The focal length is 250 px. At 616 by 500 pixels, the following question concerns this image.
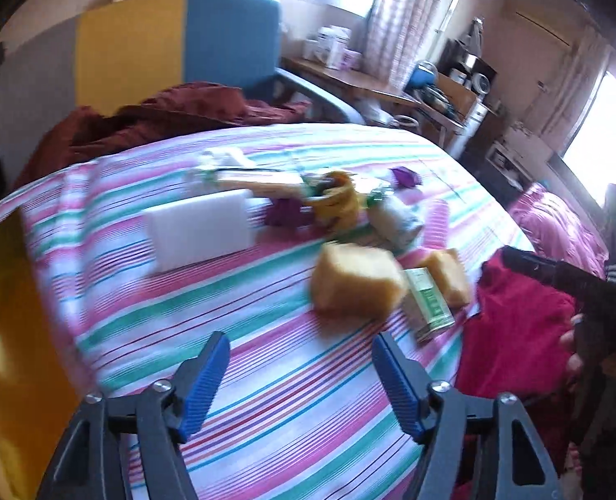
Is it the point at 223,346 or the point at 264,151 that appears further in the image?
the point at 264,151

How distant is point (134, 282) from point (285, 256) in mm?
146

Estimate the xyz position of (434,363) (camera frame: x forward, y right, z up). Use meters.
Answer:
(0.210, 0.125, -0.109)

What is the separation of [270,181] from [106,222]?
18.7 cm

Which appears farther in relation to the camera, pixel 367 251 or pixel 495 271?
pixel 495 271

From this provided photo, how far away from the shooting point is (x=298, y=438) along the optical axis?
14.4cm

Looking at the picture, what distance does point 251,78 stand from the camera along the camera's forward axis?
0.770 meters

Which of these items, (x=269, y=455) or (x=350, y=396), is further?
(x=350, y=396)

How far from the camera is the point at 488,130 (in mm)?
1924

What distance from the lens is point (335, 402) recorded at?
16.8 cm

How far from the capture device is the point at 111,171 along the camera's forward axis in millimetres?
263

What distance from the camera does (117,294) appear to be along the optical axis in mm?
171

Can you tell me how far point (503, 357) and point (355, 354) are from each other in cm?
17.1

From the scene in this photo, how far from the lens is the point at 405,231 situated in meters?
0.269

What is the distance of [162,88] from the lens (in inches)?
23.92

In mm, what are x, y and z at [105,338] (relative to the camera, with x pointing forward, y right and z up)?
(145, -161, -68)

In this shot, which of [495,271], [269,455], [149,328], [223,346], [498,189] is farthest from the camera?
[498,189]

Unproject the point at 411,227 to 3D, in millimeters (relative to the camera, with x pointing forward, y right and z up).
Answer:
(273, 118, 27)

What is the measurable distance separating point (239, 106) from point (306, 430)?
0.577 metres

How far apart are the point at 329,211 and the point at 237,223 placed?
0.088 m

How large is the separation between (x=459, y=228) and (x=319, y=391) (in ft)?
1.190

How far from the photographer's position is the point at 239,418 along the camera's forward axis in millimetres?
144

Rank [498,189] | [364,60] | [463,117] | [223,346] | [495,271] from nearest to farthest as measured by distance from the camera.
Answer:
[223,346], [495,271], [364,60], [463,117], [498,189]
